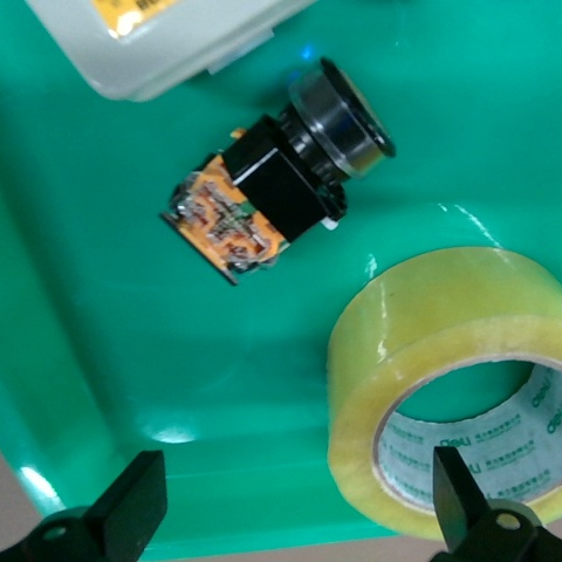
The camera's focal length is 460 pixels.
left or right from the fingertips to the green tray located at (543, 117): Right
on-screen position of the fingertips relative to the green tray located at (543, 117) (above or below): Below
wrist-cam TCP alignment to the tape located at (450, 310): 49 millimeters right, 56 millimeters up
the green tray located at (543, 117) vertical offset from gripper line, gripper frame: 118 millimeters up
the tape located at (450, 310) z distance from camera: 145 millimeters
